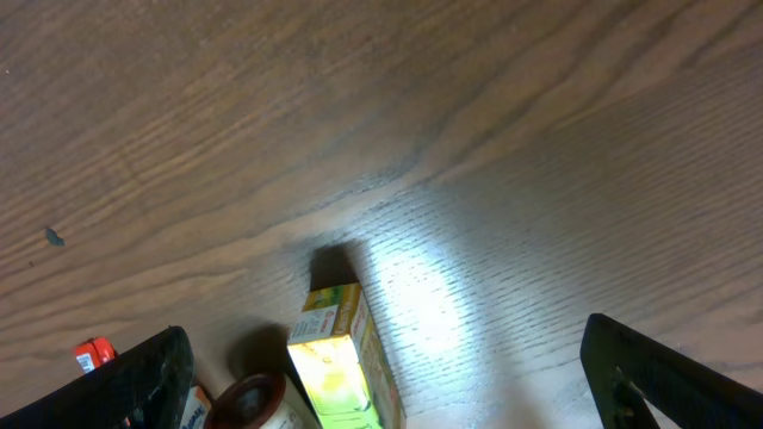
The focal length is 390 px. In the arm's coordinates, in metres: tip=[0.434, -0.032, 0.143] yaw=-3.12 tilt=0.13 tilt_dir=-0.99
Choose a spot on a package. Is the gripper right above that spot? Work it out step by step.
Package: at (335, 344)
Where the gripper would land: (396, 192)
Error right in the image ≈ -0.031 m
Error up in the image ≈ -0.075 m
Image right, in the arm's axes = (cos(yaw), sin(yaw)) = (cos(-3.12), sin(-3.12)) = (-1.000, -0.022)
Image up, in the arm's axes = (-sin(yaw), cos(yaw)) = (0.022, -1.000)
Move = error right × image right + error up × image up = -0.031 × (-1.000, -0.022) + (-0.075) × (0.022, -1.000) = (0.029, 0.076) m
Goal = tip + move = (0.434, -0.032) + (0.029, 0.076) = (0.463, 0.044) m
Distance to move = √(0.029² + 0.076²) = 0.081 m
Lined up (within 0.02 m)? 0.081 ≥ 0.02, so no
